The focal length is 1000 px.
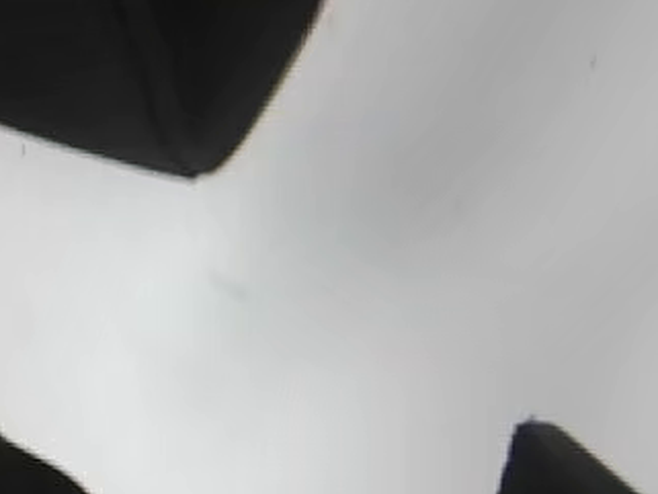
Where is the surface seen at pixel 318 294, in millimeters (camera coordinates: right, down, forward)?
(-4, 16, 344)

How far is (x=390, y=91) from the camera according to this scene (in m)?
0.34

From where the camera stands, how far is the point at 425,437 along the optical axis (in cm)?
34.6

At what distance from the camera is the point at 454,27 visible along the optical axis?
33.9 centimetres

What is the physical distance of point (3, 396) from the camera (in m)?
0.35

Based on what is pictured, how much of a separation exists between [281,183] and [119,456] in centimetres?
11.1

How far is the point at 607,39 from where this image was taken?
33.9cm

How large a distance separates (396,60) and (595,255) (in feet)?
0.30

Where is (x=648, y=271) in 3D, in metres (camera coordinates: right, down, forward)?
(0.106, 0.009, 0.343)

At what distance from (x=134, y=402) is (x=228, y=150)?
9.4 cm

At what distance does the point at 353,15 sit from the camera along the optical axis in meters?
0.34

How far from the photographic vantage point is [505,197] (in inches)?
13.47

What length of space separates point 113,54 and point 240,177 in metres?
0.10

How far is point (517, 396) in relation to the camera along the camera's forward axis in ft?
1.13

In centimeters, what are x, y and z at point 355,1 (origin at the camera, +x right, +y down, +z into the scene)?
(0.9, -8.1, 33.9)

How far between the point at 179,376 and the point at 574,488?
0.26 metres

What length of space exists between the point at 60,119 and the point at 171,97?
0.05m

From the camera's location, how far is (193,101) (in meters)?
0.29
